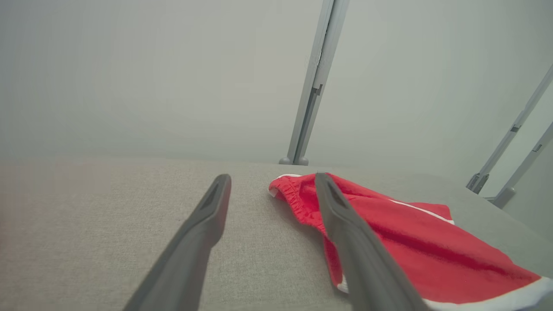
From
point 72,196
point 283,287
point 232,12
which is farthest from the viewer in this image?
point 232,12

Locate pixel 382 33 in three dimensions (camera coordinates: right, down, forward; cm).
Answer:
(31.5, -39.2, 61.5)

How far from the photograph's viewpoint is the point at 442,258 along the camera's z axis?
0.818 feet

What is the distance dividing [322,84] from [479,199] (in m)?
0.50

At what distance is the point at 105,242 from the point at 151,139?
0.47 metres

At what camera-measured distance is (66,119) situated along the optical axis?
1.762 ft

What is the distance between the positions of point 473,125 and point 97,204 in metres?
1.24

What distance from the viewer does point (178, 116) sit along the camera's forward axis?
605 mm

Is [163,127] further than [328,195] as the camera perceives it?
Yes

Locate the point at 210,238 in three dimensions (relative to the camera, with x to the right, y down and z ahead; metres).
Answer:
(-0.024, 0.026, 0.076)

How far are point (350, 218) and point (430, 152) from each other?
3.414ft

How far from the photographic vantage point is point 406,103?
0.75 metres

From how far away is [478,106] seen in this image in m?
0.82

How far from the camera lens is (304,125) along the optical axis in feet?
2.38

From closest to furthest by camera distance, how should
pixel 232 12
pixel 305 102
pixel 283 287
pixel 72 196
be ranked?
pixel 283 287
pixel 72 196
pixel 232 12
pixel 305 102

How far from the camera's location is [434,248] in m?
0.25

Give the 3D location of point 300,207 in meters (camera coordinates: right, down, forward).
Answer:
(0.030, 0.053, 0.268)

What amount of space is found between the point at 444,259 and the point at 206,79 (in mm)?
616

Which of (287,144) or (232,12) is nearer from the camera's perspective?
(232,12)

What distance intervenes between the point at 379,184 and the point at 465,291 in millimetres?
244

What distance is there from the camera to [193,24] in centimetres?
50.3

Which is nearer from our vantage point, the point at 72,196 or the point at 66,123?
the point at 72,196

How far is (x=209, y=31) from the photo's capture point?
51.9 cm
